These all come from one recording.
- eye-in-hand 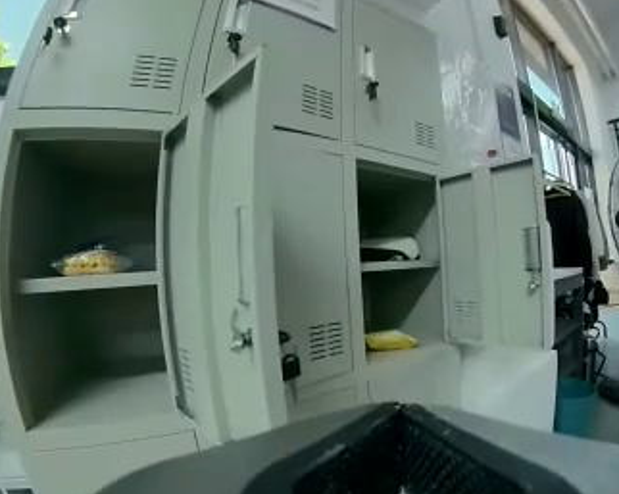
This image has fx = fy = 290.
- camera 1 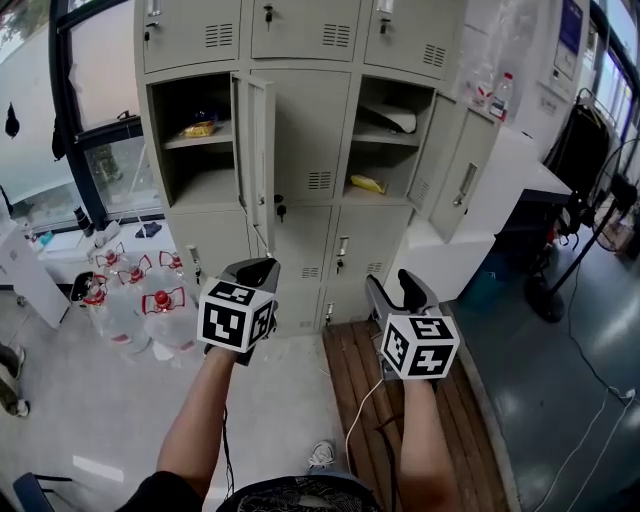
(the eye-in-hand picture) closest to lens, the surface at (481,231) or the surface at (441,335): surface at (481,231)
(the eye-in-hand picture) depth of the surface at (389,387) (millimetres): 546
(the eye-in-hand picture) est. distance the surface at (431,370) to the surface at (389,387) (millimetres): 129
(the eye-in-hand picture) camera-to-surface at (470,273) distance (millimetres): 588
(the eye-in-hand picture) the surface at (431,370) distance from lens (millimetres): 597
